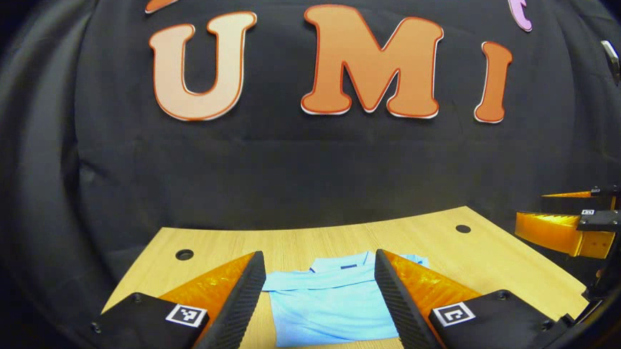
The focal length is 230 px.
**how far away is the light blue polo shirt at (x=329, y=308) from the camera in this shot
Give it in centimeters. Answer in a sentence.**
The light blue polo shirt at (x=329, y=308) sits 38.7 centimetres from the camera.

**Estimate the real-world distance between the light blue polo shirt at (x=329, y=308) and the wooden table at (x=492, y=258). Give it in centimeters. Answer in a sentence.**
The 3D distance between the light blue polo shirt at (x=329, y=308) and the wooden table at (x=492, y=258) comes to 45.8 centimetres.

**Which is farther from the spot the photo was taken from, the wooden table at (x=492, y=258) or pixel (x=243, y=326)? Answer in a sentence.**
Of the wooden table at (x=492, y=258) and pixel (x=243, y=326), the one with the larger depth is the wooden table at (x=492, y=258).

